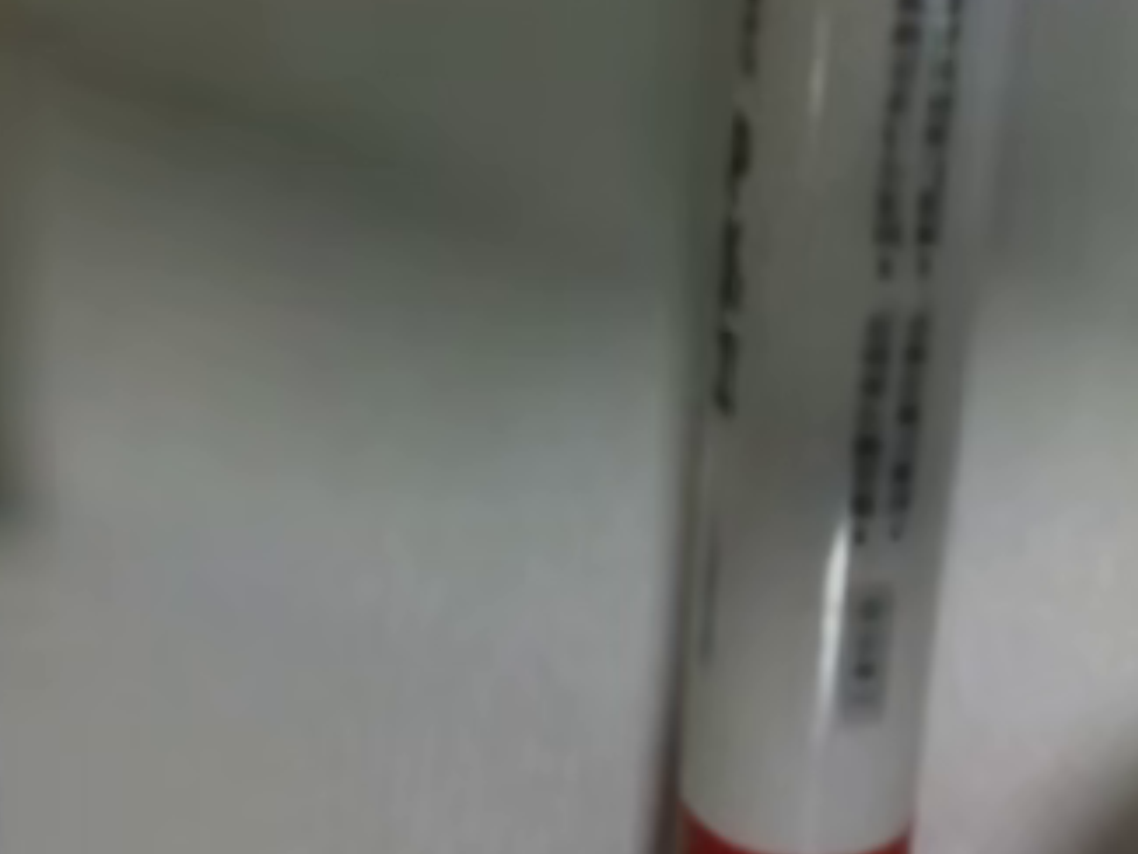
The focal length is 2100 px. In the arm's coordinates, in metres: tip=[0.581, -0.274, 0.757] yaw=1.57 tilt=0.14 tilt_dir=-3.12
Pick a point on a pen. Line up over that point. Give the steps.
Pen: pixel (856, 260)
Spot straight below the gripper: (803, 686)
Offset right in the picture ≈ 0.003 m
Offset up in the picture ≈ 0.028 m
Picture right, in the arm's axes = (cos(yaw), sin(yaw)) = (cos(1.57), sin(1.57)) = (0.001, 1.000)
Picture up, in the arm's axes = (-sin(yaw), cos(yaw)) = (-1.000, 0.001)
Move = offset right × picture right + offset up × picture up = 0.003 × (0.001, 1.000) + 0.028 × (-1.000, 0.001) = (-0.028, 0.003) m
Target = tip + move = (0.581, -0.274) + (-0.028, 0.003) = (0.553, -0.271) m
Distance to move = √((-0.028)² + 0.003²) = 0.028 m
Lined up before the move (within 0.02 m)? 0.028 ≥ 0.02, so no
